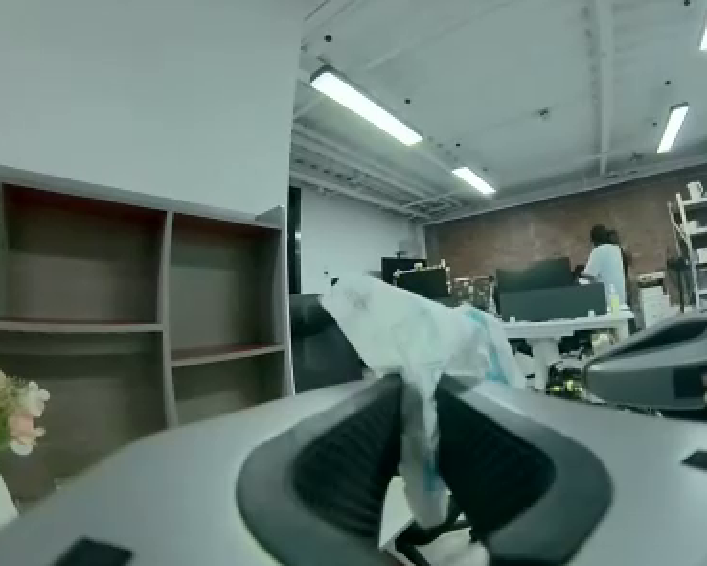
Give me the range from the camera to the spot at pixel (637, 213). 309.8 cm.
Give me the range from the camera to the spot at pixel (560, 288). 184.5 cm.
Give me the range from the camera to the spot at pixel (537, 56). 160.1 cm.
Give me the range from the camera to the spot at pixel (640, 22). 91.9 cm.
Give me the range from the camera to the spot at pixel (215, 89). 66.8 cm.
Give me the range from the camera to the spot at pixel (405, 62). 190.5 cm.
